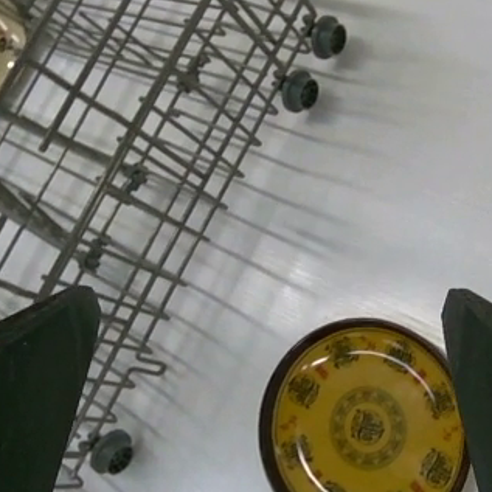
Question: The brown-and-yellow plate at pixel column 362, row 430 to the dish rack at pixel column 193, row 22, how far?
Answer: About 29.4 centimeters.

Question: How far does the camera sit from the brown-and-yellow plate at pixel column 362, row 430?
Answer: About 41.9 centimeters.

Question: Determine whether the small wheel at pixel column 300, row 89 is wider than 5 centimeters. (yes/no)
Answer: No.

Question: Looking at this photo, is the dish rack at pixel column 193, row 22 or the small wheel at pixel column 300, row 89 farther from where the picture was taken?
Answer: The small wheel.

